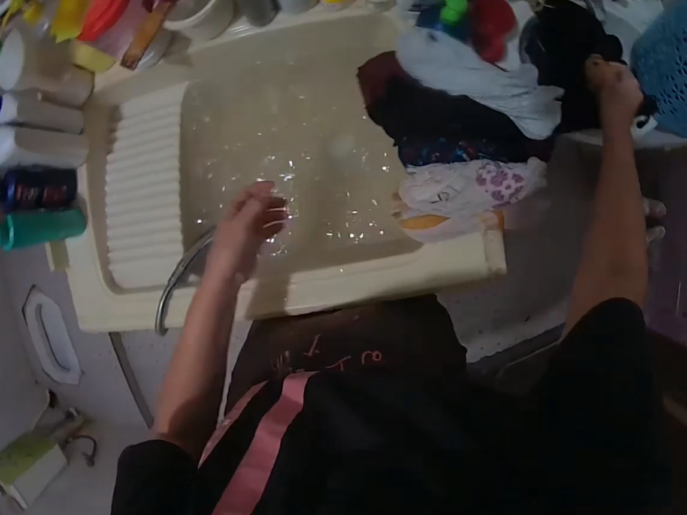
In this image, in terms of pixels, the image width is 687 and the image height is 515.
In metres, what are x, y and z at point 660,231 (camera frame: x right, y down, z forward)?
(1.371, -0.083, 1.164)

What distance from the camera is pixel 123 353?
1.357 m

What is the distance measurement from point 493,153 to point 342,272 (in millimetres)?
286

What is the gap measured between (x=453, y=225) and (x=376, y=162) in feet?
0.623

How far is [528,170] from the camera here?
446mm

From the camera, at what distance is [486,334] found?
4.465 feet

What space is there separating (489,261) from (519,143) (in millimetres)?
187

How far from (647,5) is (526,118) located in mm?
581

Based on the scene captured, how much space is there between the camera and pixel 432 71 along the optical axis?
1.358 feet

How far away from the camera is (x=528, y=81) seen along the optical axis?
0.412 metres

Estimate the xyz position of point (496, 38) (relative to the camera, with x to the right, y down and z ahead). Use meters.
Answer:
(0.236, -0.350, 0.475)

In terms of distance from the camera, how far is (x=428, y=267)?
55.3 cm

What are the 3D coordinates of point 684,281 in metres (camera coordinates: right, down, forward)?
(1.640, 0.167, 1.215)

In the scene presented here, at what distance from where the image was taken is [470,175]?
0.451 m

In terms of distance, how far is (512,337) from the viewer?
52.87 inches

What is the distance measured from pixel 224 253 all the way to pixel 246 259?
0.039 meters

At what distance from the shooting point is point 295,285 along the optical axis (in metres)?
0.573
